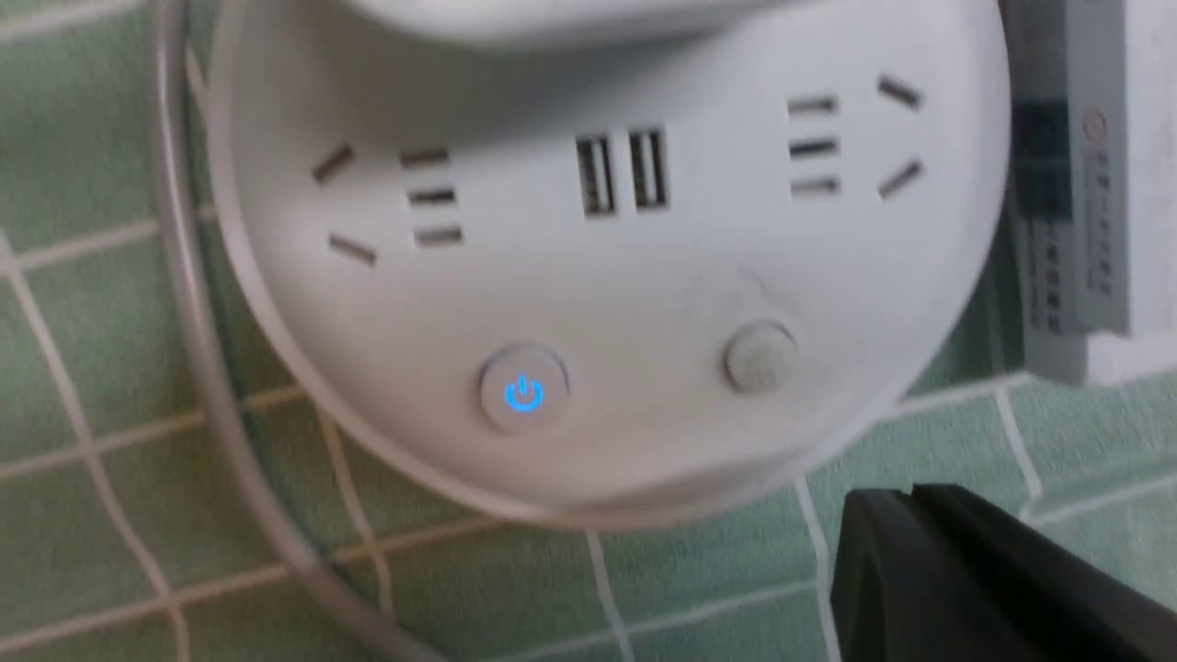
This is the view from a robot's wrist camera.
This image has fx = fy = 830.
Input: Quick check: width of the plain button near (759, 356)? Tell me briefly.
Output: I'd say 13 mm.
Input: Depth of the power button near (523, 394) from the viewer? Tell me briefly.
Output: 143 mm, roughly.
